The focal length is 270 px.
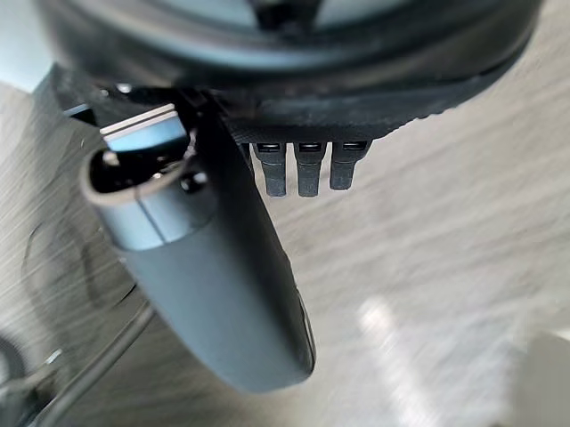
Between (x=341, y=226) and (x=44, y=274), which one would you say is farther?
(x=44, y=274)

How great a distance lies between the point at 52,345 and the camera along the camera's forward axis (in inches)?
42.07

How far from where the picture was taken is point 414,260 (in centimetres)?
56.6

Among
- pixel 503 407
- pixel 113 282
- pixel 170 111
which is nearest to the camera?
pixel 170 111

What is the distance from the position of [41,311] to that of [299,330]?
5.058 ft

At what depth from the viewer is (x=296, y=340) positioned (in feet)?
0.24

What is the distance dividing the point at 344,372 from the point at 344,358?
29 mm

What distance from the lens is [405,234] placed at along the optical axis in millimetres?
580

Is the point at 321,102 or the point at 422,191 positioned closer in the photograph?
the point at 321,102

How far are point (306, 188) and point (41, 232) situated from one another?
1.53 m

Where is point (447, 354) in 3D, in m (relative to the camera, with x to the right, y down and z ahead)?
(0.309, 0.272, 0.520)

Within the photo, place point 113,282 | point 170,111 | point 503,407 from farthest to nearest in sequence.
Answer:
point 113,282, point 503,407, point 170,111

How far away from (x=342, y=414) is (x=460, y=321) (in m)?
0.33

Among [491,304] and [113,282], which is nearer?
[491,304]

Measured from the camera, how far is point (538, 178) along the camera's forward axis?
0.48 metres

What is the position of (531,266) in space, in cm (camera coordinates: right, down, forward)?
(43.3, 9.2, 47.4)

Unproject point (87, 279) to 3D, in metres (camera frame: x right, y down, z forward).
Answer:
(-0.760, 0.243, 1.011)

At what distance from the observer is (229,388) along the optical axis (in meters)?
0.74

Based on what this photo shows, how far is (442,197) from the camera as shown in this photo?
1.820 feet

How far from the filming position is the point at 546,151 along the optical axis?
0.48 metres

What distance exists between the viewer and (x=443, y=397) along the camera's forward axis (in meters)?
0.52

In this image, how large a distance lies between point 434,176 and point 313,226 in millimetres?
294

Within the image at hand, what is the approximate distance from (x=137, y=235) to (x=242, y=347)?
0.04m
